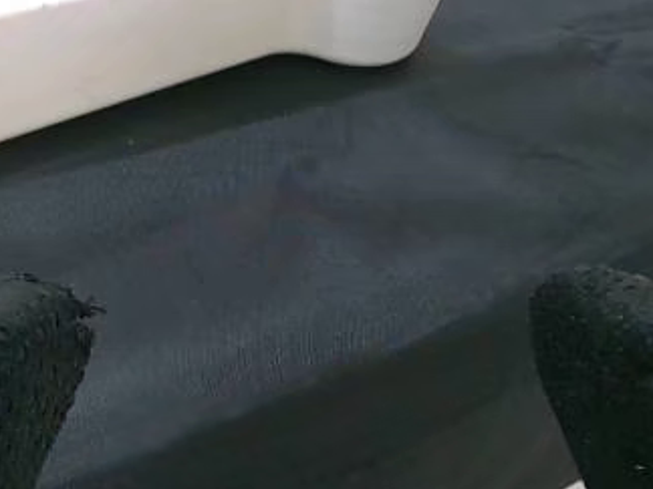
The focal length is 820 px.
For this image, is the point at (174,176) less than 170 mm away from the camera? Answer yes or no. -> No
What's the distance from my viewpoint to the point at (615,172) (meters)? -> 0.254
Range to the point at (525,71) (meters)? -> 0.281
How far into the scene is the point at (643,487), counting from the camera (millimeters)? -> 83
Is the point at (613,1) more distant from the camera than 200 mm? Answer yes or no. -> Yes
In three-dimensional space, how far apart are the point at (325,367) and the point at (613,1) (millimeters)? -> 230
